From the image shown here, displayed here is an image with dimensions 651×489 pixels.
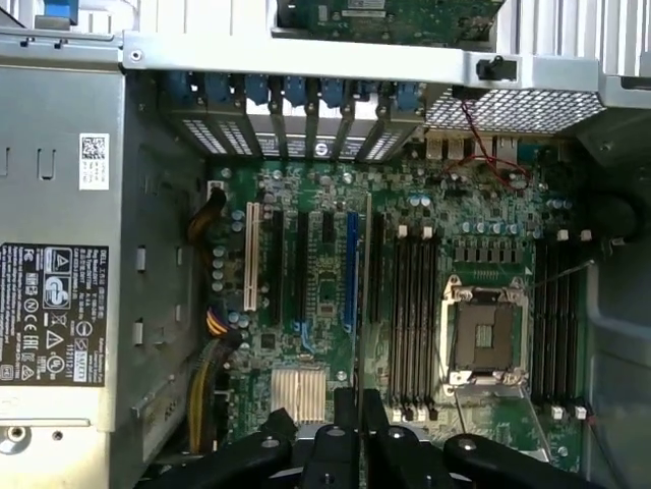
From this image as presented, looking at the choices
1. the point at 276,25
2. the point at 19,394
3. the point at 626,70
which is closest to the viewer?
the point at 19,394

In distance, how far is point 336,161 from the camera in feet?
1.10

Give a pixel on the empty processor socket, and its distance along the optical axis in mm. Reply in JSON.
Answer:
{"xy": [486, 331], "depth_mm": 343}

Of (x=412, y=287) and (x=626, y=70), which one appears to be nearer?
(x=412, y=287)

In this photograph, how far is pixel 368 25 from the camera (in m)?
0.31

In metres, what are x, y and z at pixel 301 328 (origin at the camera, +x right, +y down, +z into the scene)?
(-0.019, 0.064, 0.325)

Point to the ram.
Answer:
(364,294)

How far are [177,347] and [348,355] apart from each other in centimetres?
13.8

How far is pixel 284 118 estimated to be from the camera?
0.763 feet

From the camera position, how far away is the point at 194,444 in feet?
0.82

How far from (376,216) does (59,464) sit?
0.26 meters

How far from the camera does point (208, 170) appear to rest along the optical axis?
33.0 centimetres

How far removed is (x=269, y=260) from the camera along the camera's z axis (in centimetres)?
33.1

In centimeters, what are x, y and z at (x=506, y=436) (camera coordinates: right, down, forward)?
(15.8, 16.2, 34.4)

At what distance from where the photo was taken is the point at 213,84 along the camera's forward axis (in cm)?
20.7

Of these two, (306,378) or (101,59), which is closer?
(101,59)

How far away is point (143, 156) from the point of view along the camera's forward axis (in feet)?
0.67

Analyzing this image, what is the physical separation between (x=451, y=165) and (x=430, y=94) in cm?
11.6

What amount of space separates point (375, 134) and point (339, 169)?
8.4cm
